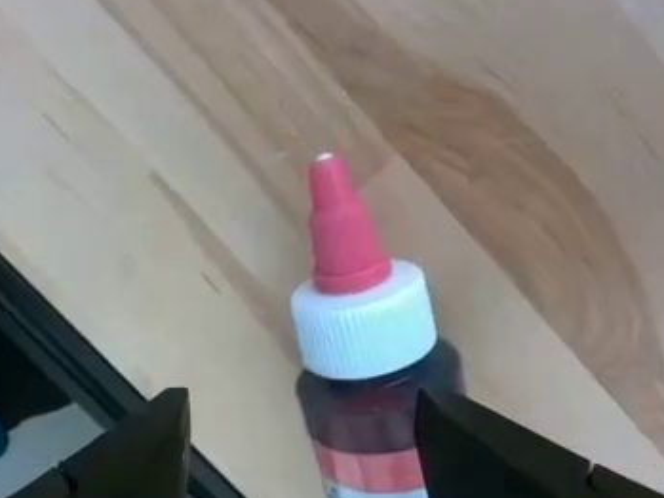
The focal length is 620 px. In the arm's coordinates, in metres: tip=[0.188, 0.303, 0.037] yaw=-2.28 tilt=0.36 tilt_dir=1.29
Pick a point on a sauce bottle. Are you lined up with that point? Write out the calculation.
Sauce bottle: at (366, 388)
Where the gripper would land: (337, 376)
Error right in the picture: about 0.006 m
Error up in the picture: about -0.001 m
Picture right, in the arm's axes = (cos(yaw), sin(yaw)) = (cos(-2.28), sin(-2.28)) = (-0.651, -0.759)
Picture up, in the arm's axes = (-sin(yaw), cos(yaw)) = (0.759, -0.651)
Move = error right * picture right + error up * picture up = 0.006 * (-0.651, -0.759) + (-0.001) * (0.759, -0.651) = (-0.005, -0.004) m
New position = tip + move = (0.188, 0.303) + (-0.005, -0.004) = (0.183, 0.299) m
Length of the move = sqrt((-0.005)^2 + (-0.004)^2) = 0.006 m
Lined up (within 0.02 m)? 0.006 < 0.02, so yes
